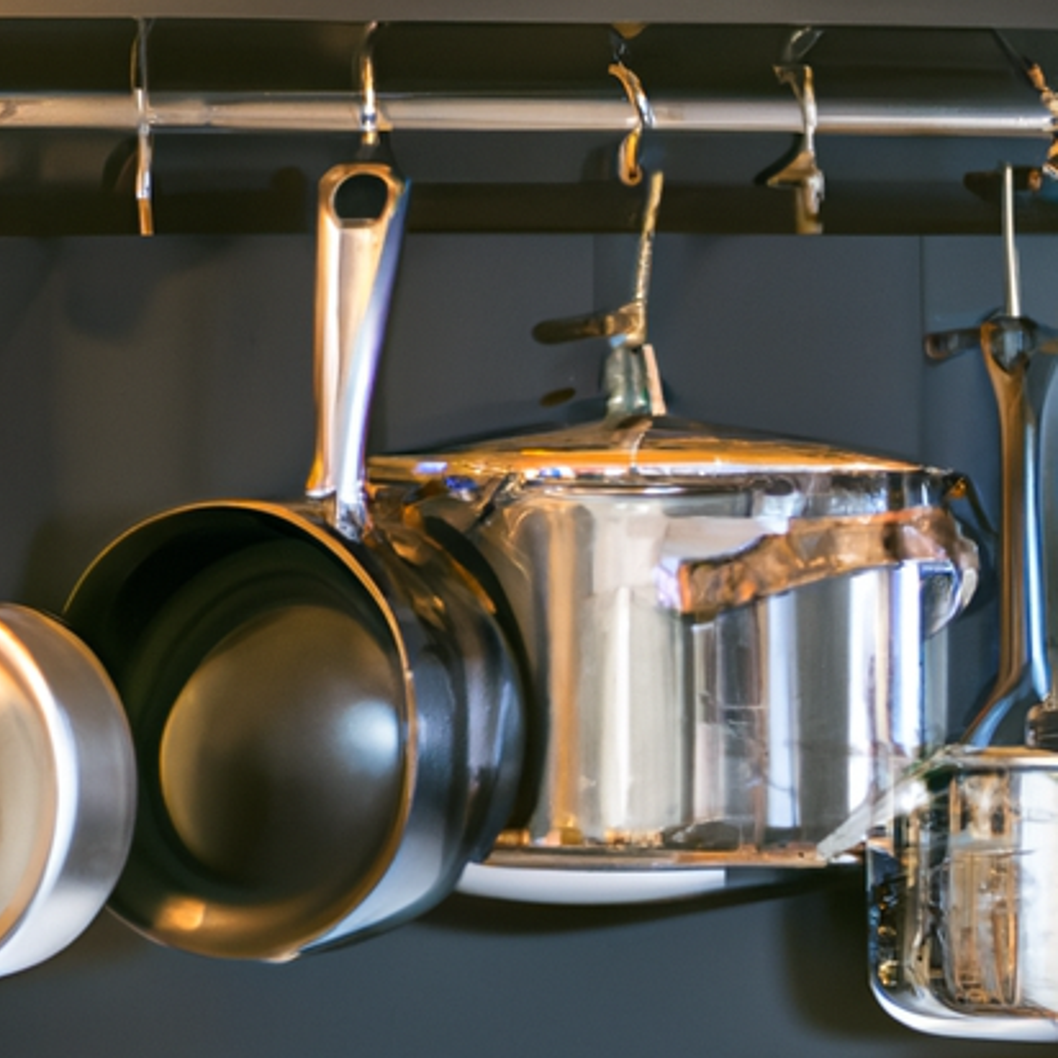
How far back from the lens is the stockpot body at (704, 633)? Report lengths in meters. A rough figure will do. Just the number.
1.06

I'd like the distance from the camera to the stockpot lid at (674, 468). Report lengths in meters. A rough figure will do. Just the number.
1.06

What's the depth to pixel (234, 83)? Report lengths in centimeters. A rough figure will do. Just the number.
110

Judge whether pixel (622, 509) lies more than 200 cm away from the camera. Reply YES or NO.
NO

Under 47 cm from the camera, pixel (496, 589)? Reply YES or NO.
NO

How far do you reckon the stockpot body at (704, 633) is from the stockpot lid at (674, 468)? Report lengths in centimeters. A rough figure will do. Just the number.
7

